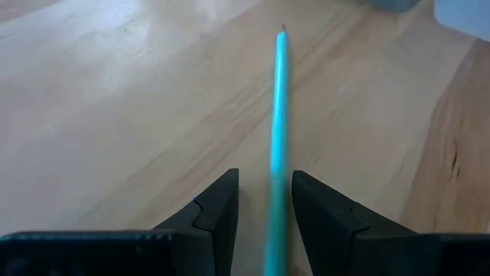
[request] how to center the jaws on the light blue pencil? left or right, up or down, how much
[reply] 2 millimeters to the right and 20 millimeters down
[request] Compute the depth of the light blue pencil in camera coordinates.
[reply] 97 millimeters
